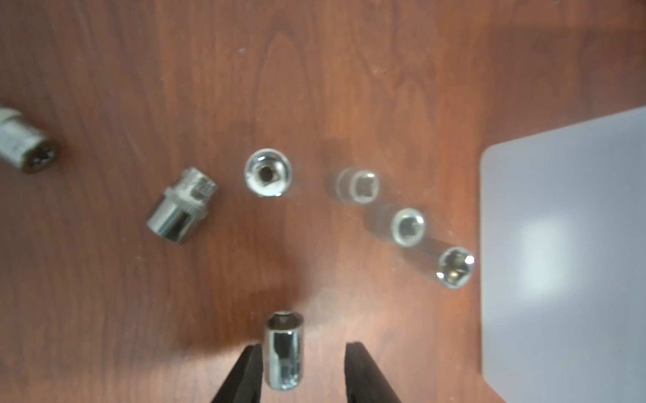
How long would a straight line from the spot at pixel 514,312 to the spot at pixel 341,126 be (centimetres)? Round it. 13 centimeters.
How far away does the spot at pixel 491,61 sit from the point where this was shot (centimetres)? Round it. 14 centimeters.
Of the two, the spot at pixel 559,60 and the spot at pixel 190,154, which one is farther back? The spot at pixel 559,60.
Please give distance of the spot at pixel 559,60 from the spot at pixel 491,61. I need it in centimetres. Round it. 5 centimeters.
